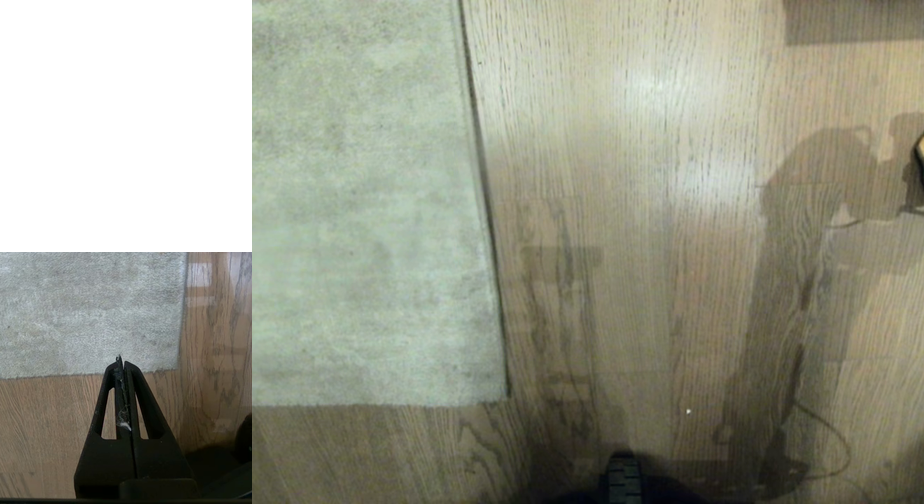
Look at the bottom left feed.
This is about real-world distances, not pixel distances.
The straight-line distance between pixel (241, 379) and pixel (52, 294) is 43.4 cm.
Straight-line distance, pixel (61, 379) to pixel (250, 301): 40.5 cm.
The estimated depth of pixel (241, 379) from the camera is 51.8 cm.
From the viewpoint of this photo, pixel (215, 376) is 51.2 cm away.
